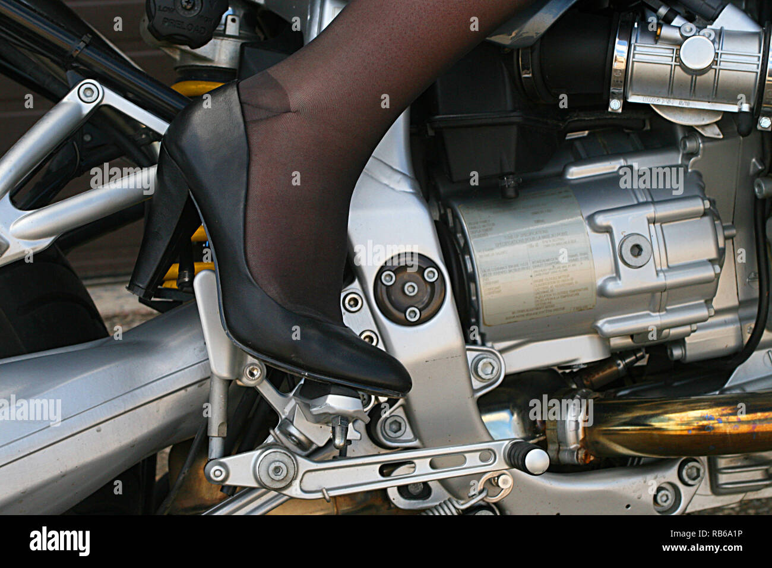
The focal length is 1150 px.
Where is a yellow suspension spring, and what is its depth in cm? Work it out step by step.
Location: (200, 231)
Edge pixels: (175, 288), (197, 81)
Span in the image = √((197 − 175)² + (288 − 81)²) = 208 px
Physical span ≈ 16.9 cm
Depth = focal length × physical span / span in the image = 1150 × 16.9 / 208 = 93.4 cm
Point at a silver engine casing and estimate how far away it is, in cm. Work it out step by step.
Location: (594, 267)
Edge pixels: (470, 286), (749, 230)
Span in the image = √((749 − 470)² + (286 − 230)²) = 285 px
Physical span ≈ 22.7 cm
Depth = focal length × physical span / span in the image = 1150 × 22.7 / 285 = 91.6 cm
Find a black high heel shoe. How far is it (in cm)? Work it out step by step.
Location: (241, 297)
Edge pixels: (164, 135), (373, 393)
Span in the image = √((373 − 164)² + (393 − 135)²) = 332 px
Physical span ≈ 23.4 cm
Depth = focal length × physical span / span in the image = 1150 × 23.4 / 332 = 81.1 cm
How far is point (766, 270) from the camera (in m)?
0.949
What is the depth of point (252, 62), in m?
0.907
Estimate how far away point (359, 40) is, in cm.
81.3
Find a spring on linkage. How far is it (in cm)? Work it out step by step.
Location: (455, 505)
Edge pixels: (421, 514), (487, 495)
Span in the image = √((487 − 421)² + (514 − 495)²) = 69 px
Physical span ≈ 5.5 cm
Depth = focal length × physical span / span in the image = 1150 × 5.5 / 69 = 91.7 cm
